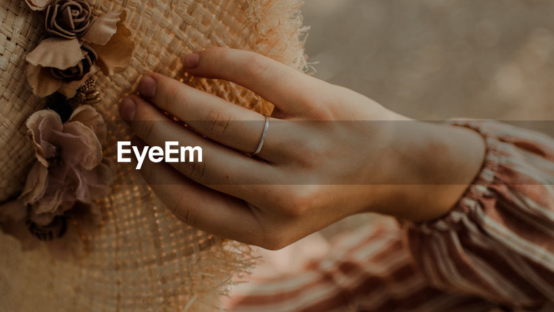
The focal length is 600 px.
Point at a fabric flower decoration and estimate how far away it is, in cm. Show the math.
Position in the image: (59, 181)
Opposite edges: (34, 246), (89, 106)
Span in the image = √((89 − 34)² + (246 − 106)²) = 150 px
Real span ≈ 7.0 cm
Distance = focal length × real span / span in the image = 600 × 7.0 / 150 = 28.0 cm
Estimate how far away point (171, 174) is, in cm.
29.3
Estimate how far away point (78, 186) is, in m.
0.28
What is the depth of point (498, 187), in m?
0.37
